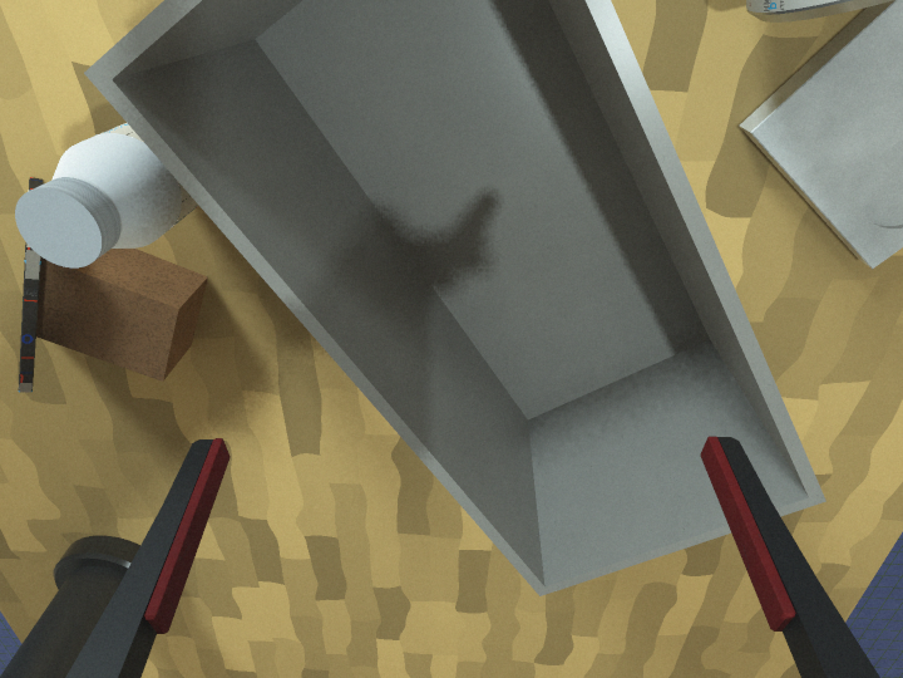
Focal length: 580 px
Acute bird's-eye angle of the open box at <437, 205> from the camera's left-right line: 58 deg
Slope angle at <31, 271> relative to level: 30 deg
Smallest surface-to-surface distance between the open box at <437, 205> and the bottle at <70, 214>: 0.035 meters
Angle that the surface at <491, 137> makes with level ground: 0 deg
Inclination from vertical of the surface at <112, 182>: 22 deg
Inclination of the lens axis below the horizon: 58 deg
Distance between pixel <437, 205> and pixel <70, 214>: 0.168 meters
